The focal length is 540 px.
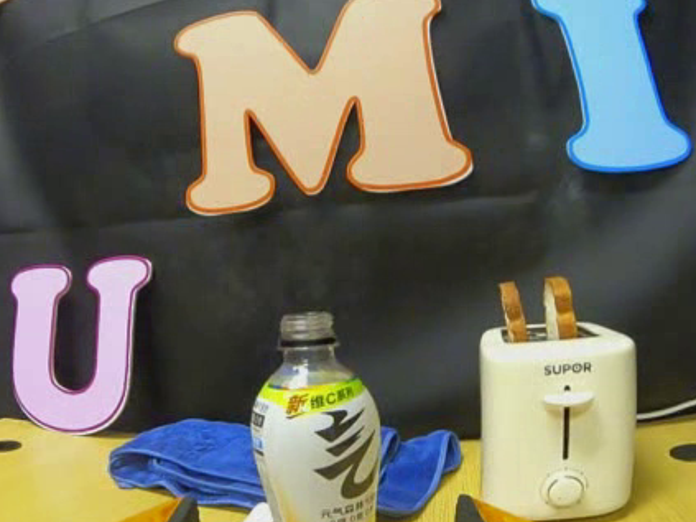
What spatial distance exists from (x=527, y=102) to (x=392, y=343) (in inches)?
15.12

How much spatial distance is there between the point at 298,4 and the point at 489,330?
1.904 feet

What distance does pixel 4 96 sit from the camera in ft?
2.668

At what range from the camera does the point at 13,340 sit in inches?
30.99

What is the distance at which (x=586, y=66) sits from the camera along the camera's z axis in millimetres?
585

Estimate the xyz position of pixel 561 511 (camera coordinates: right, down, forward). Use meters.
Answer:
(0.172, 0.224, 0.352)

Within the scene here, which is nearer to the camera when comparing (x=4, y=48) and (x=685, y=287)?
(x=685, y=287)

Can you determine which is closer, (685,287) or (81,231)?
(685,287)

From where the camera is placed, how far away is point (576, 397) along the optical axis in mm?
346

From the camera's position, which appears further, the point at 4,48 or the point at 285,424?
the point at 4,48

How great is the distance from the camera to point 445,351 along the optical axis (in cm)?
63.4

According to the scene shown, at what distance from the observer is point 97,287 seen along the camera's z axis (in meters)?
0.743

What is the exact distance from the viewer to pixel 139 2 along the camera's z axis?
0.749 m

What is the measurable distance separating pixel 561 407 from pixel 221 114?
0.602 m

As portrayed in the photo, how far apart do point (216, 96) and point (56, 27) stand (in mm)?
432

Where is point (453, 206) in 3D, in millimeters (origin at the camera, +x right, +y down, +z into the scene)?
(128, -75, 629)

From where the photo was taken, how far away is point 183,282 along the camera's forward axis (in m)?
0.714

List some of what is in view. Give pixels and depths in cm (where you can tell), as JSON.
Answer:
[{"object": "water bottle", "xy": [323, 465]}, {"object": "cream toaster", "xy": [558, 424], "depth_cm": 35.7}]
